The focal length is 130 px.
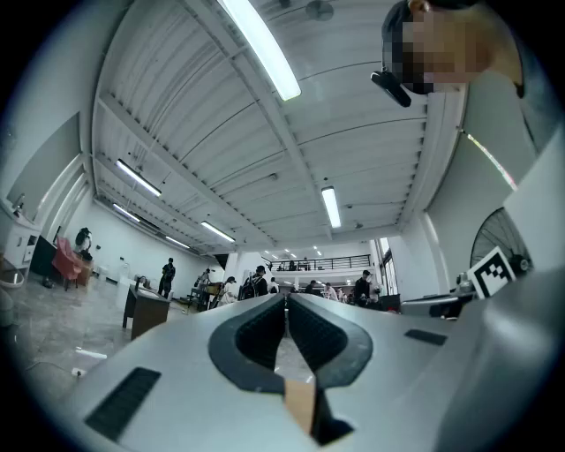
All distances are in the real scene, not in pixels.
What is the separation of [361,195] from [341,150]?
107.6 centimetres

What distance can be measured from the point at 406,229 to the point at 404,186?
128.0 cm

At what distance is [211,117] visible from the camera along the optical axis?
1287mm

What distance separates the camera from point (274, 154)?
177.7cm

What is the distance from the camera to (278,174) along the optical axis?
207.7cm

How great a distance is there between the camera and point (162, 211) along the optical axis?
3.29 metres

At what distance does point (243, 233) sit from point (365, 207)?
352.9cm

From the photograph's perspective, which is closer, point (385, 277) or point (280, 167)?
point (280, 167)

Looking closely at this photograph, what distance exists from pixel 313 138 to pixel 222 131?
4.032ft

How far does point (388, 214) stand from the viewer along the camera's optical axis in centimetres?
265.0

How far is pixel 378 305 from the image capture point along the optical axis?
267.2 centimetres

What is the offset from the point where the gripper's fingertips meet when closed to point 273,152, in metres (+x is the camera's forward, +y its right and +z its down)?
(1.633, -0.165, -1.121)

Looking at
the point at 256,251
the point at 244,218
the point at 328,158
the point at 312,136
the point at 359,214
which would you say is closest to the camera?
the point at 312,136

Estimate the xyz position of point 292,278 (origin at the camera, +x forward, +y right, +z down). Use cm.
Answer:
(621.9, 41.3, 254.2)

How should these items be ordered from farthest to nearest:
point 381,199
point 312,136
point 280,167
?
1. point 381,199
2. point 280,167
3. point 312,136

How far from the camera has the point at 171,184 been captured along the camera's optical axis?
233.9 centimetres

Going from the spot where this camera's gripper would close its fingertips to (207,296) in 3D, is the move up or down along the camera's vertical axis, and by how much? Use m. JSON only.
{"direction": "down", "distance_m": 2.603}

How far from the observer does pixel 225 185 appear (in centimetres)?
237.2

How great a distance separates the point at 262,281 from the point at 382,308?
3020 mm

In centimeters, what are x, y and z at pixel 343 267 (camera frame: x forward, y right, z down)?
(554.2, 268.9, 182.4)

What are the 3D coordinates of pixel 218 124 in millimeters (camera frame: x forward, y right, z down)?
(1370, -860, -1348)

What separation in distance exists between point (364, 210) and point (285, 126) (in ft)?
7.76

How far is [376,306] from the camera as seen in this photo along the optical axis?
266.1cm

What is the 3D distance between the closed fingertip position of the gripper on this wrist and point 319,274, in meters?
6.26

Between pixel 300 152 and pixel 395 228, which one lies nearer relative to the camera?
pixel 300 152

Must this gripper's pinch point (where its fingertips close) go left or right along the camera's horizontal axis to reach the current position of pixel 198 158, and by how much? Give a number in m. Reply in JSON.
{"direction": "left", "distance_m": 1.439}

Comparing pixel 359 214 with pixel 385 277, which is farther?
pixel 385 277
